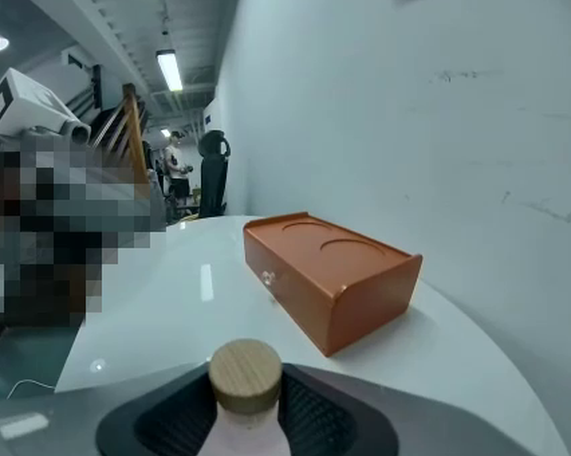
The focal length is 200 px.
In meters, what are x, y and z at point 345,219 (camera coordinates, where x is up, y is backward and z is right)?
(0.024, -0.534, 0.155)

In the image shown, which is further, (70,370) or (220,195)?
(220,195)

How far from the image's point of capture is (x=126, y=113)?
2.15 metres

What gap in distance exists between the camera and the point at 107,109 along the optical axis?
3.60m

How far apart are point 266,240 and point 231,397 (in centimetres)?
24.8

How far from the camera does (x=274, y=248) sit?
278mm

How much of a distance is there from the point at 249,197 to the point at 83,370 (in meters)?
1.53

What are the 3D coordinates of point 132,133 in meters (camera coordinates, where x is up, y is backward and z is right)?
(1.460, -2.340, -2.097)

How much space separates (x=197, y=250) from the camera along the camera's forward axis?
1.514 feet

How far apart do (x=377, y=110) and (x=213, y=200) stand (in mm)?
1146

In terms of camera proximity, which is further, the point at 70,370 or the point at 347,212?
the point at 347,212

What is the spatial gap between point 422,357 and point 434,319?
0.07 meters

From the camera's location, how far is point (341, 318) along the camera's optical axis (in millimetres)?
176

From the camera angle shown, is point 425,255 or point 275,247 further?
point 425,255

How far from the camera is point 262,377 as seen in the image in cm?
7.0

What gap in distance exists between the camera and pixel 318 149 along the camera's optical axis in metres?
0.62

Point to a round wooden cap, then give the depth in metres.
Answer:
(244, 374), 0.070 metres

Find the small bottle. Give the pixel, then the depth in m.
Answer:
(244, 455), 0.087 m

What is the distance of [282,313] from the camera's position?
25.0cm
